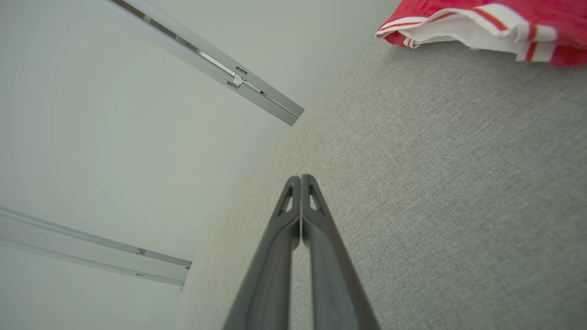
Prompt: depth of point column 426, row 261
A. 93 mm
B. 218 mm
C. 142 mm
D. 334 mm
Response: C

Prompt: Verify: point column 146, row 282 has smaller depth from the camera than point column 514, row 252.
A. No
B. Yes
Response: A

Prompt: Which object lies further away from the lens, point column 481, row 44 or point column 464, row 50?
A. point column 464, row 50
B. point column 481, row 44
Response: A

